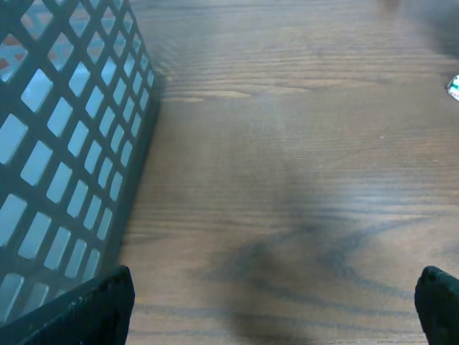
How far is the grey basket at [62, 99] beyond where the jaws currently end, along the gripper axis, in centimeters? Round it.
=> 13 centimeters.
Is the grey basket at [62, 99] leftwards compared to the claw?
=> Yes.
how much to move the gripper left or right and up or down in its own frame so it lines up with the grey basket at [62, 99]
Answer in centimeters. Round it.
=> Left: 14 centimeters, up: 3 centimeters.
